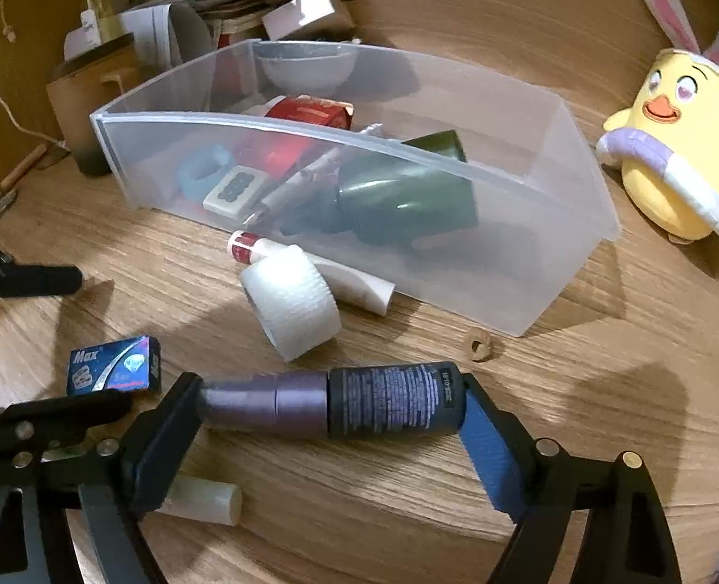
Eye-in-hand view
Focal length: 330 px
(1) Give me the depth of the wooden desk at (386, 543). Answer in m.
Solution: Estimated at 0.091 m.
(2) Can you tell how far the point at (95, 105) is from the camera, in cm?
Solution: Its depth is about 16.7 cm.
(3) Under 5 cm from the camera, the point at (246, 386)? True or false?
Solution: false
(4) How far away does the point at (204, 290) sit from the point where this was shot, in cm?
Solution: Close to 15.2 cm.
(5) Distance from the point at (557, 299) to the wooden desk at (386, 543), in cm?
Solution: Around 14.3 cm, point to point.
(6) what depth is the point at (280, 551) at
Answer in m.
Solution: Depth: 0.086 m.
